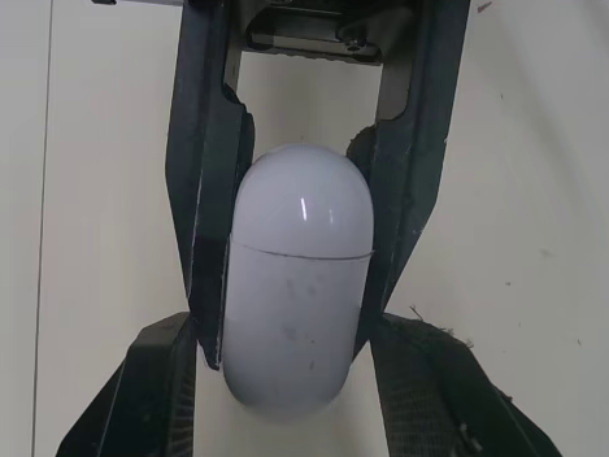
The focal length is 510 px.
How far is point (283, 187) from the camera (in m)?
0.079
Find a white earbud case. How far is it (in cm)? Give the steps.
Location: (298, 287)
Endpoints: (274, 411), (316, 147)
Size in the image = sqrt((316 - 274)^2 + (411 - 147)^2) = 267 px
Actual size: about 4.4 cm
Depth = focal length * actual size / size in the image = 510 * 4.4 / 267 = 8.4 cm
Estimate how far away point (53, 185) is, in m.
0.290
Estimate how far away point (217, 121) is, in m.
0.091
